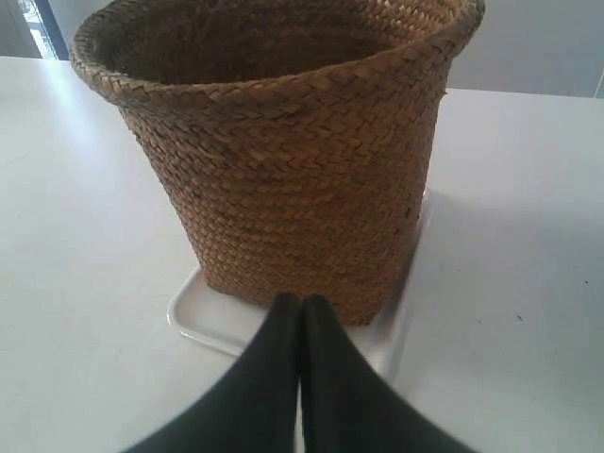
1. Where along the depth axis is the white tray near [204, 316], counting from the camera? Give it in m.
Looks like 0.407 meters.
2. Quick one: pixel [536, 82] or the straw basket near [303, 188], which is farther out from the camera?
Pixel [536, 82], it's more distant.
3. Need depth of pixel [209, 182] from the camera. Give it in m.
Depth: 0.289 meters.
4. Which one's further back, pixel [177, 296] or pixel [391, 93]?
I'd go with pixel [177, 296].
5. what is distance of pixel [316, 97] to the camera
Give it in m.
That's 0.218 meters.
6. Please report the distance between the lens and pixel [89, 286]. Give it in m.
The depth is 0.450 meters.
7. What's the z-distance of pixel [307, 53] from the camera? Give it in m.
The depth is 0.440 meters.
